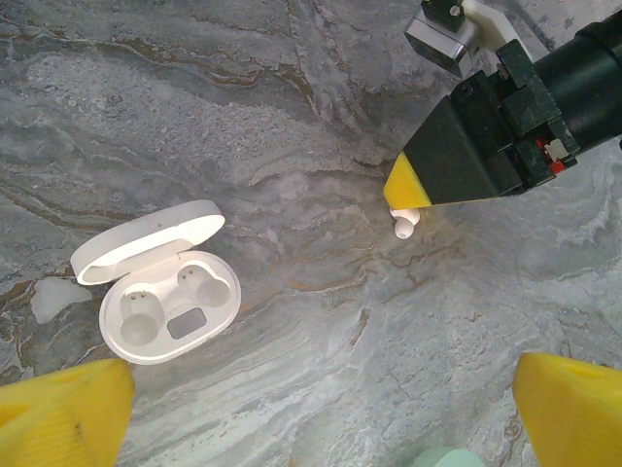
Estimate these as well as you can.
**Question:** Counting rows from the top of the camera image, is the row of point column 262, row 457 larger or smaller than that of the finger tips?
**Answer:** larger

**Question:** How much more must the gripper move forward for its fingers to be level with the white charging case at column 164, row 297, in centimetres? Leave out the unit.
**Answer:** 6.6

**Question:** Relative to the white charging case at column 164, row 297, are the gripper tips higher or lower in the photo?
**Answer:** lower

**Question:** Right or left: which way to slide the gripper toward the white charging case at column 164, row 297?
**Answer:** left

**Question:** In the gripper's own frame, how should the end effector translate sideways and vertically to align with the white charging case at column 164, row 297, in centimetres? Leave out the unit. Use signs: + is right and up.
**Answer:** (-6.7, -2.3)

